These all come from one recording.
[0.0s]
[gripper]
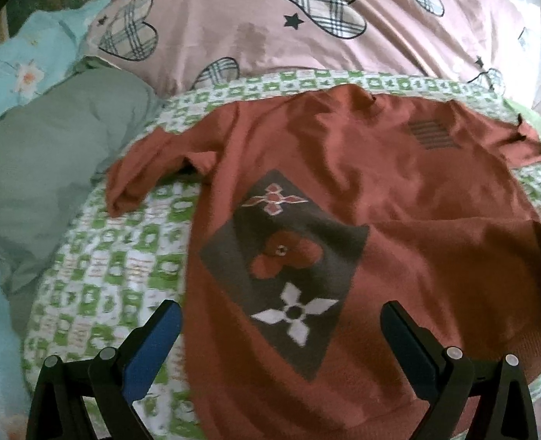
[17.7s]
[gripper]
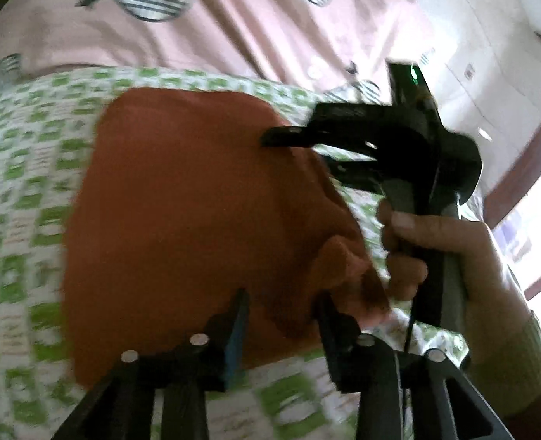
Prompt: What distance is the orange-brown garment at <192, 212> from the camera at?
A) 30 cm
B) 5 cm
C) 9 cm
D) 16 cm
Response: D

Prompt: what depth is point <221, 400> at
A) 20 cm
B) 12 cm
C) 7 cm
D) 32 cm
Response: B

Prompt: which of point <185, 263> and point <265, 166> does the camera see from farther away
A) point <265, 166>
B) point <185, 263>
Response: A

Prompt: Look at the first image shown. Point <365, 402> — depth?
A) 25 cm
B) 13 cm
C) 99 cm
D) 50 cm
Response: B

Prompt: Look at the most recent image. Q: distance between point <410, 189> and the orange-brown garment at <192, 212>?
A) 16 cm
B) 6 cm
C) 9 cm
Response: A

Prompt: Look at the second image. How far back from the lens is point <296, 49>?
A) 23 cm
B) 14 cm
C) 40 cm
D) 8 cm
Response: C

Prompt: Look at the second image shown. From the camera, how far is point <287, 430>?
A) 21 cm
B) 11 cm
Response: B

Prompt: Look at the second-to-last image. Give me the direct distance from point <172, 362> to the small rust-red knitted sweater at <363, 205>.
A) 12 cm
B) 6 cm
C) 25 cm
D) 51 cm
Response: C

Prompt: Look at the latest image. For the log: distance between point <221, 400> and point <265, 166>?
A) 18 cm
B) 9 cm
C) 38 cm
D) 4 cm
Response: A

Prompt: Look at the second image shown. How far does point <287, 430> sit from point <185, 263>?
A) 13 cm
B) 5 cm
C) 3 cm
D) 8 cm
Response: A

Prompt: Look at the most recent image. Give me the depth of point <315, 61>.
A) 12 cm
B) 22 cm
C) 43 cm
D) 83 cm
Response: C

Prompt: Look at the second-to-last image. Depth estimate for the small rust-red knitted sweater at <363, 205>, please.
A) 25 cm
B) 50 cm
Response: A

